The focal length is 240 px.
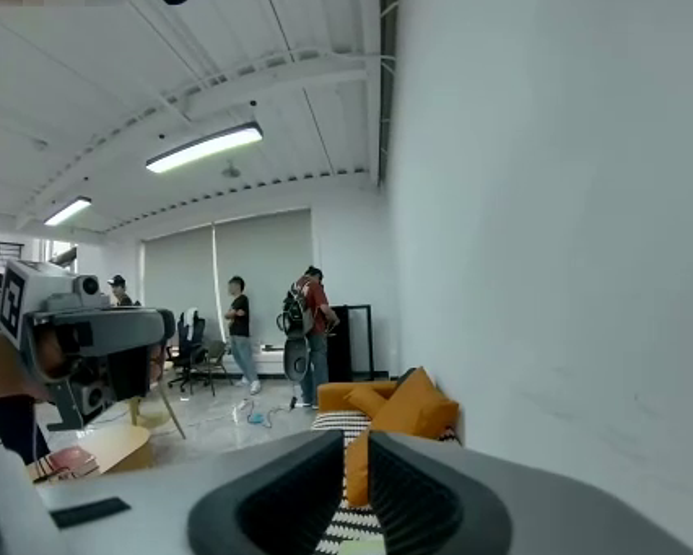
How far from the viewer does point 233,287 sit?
122.88 inches

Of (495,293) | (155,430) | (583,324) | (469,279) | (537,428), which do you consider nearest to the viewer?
(583,324)

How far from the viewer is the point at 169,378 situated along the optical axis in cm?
311.5

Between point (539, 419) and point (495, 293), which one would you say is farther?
point (495, 293)

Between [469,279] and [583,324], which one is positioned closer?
[583,324]

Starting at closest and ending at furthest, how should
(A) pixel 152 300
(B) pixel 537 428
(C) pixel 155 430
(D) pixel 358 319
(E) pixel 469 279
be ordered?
1. (B) pixel 537 428
2. (E) pixel 469 279
3. (C) pixel 155 430
4. (D) pixel 358 319
5. (A) pixel 152 300

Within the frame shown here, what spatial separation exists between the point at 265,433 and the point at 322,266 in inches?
84.91

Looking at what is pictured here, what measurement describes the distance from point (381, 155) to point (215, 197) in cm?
252.9

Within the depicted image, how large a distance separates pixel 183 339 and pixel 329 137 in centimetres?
338.1

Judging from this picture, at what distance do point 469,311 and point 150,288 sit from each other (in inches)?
194.69

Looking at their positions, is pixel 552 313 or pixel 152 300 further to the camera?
pixel 152 300

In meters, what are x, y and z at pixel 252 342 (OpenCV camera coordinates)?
(-1.426, 0.958, 3.493)

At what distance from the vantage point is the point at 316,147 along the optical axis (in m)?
2.597

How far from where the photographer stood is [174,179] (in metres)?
2.740

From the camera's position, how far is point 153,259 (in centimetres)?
378.8

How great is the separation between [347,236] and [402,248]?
1437 mm

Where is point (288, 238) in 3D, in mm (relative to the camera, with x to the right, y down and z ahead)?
(-832, -572, 3522)

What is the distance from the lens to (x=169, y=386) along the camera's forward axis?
2.927 m

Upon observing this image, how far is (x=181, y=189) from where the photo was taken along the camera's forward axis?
3.024 meters

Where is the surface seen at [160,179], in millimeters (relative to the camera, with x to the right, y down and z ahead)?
(-2336, -1293, 2649)

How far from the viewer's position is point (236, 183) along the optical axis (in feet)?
10.380

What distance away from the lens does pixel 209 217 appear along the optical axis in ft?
11.711

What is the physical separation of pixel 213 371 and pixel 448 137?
3.979 metres
